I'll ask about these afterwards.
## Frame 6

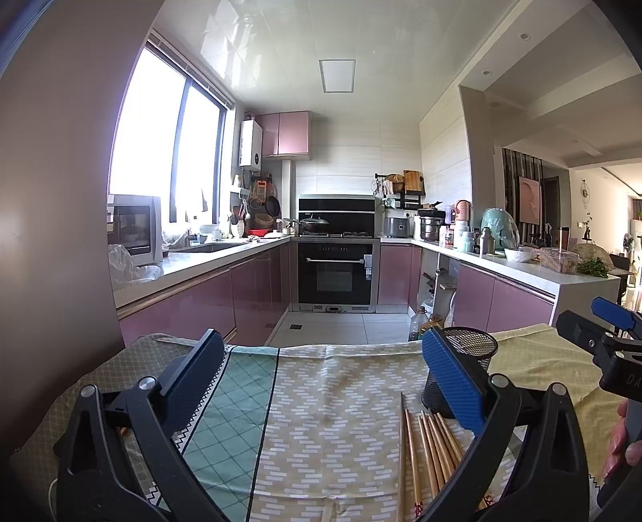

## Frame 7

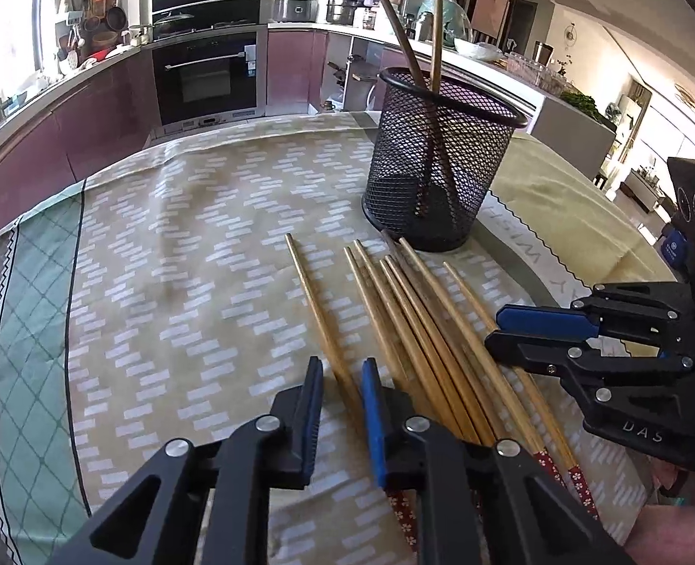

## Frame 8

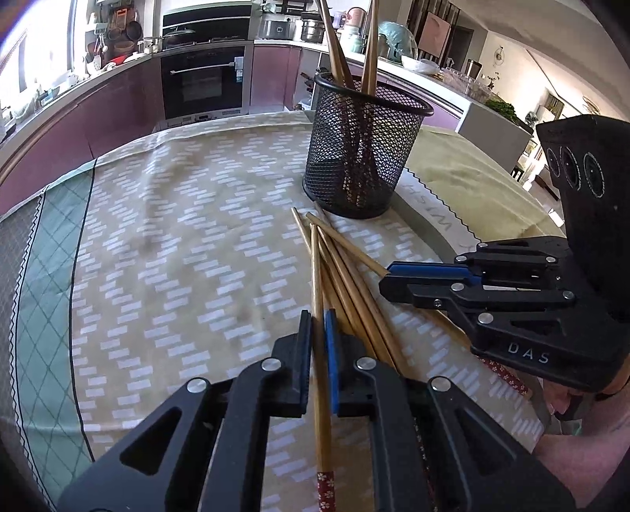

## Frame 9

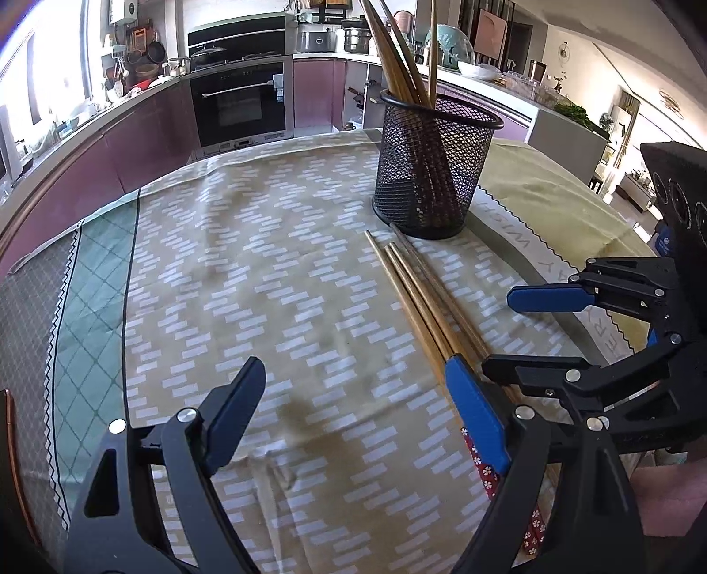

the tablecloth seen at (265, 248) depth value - 18 cm
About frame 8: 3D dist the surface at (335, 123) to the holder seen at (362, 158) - 3 cm
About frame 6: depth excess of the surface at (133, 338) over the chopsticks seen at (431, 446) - 27 cm
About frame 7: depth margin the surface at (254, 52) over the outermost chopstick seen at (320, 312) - 143 cm
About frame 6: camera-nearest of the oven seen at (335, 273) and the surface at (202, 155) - The surface at (202, 155)
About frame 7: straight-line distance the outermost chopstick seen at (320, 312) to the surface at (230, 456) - 9 cm
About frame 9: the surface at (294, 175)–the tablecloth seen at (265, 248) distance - 10 cm
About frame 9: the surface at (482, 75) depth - 75 cm
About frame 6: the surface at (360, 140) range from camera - 281 cm
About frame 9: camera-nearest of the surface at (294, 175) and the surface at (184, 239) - The surface at (184, 239)
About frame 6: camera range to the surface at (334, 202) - 283 cm
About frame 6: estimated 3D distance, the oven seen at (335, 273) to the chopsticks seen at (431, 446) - 232 cm
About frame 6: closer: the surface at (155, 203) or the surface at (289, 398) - The surface at (289, 398)
